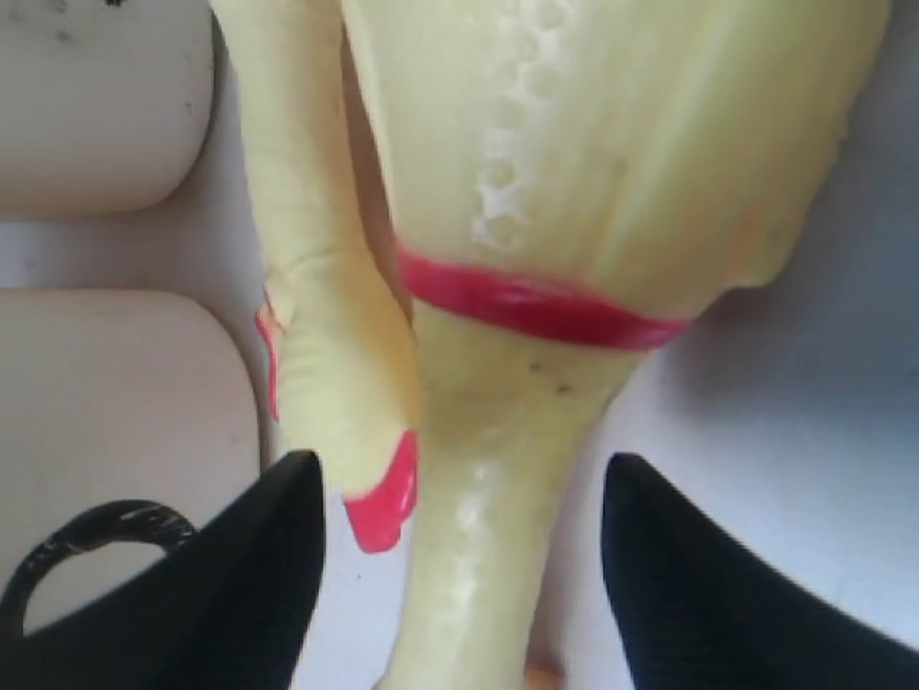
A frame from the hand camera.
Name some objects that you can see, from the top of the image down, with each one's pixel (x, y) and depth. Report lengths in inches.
- white plastic container: [105, 105]; 8.1 in
- yellow rubber chicken: [570, 184]; 3.8 in
- white plastic container: [106, 396]; 7.4 in

